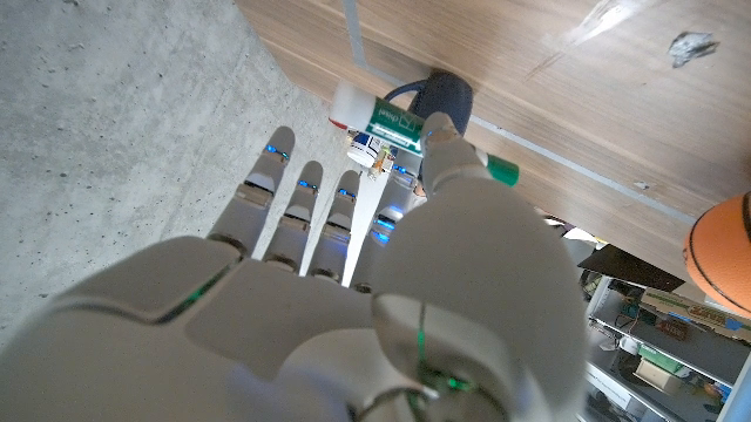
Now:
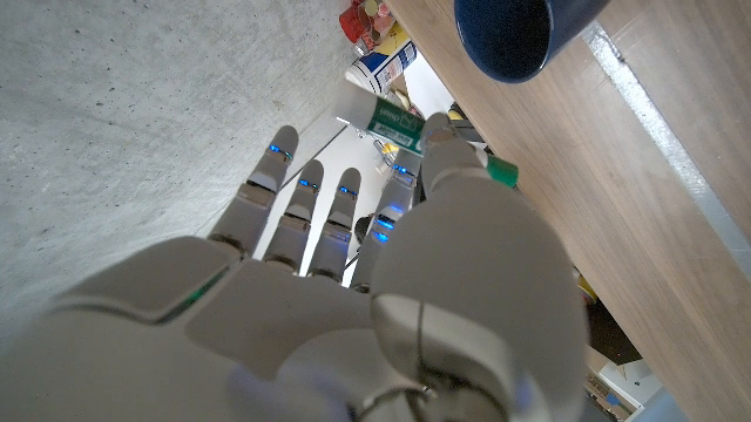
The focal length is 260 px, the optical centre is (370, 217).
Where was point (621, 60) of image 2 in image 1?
[498, 127]
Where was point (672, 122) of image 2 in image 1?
[544, 147]
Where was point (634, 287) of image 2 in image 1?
[619, 230]
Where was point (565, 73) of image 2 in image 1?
[477, 134]
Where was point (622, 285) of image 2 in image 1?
[612, 231]
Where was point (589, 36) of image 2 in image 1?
[476, 121]
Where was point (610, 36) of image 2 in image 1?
[485, 120]
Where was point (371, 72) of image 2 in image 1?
[364, 145]
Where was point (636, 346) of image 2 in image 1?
[666, 270]
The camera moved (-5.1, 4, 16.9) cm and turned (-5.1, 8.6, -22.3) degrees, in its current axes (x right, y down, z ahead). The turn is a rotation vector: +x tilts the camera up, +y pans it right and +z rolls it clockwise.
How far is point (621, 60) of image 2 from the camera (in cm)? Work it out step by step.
Match in image 1: (498, 127)
Lens distortion: small, but non-square pixels can throw off triangulation
Depth: about 22.6 cm
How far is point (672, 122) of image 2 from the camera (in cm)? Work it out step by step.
Match in image 1: (544, 147)
Lens distortion: small, but non-square pixels can throw off triangulation
Depth: about 22.6 cm
